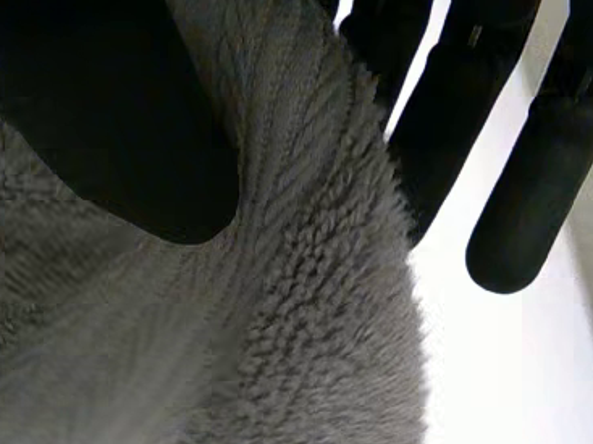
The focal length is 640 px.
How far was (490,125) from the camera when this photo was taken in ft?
1.837

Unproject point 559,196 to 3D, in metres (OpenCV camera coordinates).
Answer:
(0.050, -0.005, 0.121)

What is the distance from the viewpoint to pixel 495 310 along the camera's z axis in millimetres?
414

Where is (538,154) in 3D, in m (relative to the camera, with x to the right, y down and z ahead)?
(0.046, -0.013, 0.121)

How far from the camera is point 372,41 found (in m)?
0.133

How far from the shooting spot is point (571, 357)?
1.611 feet

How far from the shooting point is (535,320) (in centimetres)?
46.3

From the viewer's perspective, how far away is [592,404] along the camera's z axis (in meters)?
0.487

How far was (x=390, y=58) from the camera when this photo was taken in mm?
135

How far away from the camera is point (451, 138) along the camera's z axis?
0.134m

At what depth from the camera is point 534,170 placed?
0.399 feet

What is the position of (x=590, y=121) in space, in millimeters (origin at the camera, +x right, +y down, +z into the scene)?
(54, -18, 118)

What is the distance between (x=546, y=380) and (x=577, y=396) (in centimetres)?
5.3
